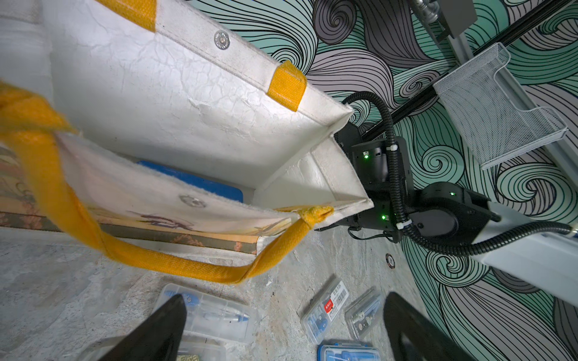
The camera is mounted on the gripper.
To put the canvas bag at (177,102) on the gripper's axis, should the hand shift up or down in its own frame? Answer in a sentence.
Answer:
For pointing at the canvas bag at (177,102), the required vertical shift in the end effector's frame is up.
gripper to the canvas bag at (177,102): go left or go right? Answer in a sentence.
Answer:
The canvas bag at (177,102) is positioned to the gripper's left.
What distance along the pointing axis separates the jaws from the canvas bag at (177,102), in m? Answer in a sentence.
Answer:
The remaining forward travel before the fingers are even with the canvas bag at (177,102) is 0.145 m.
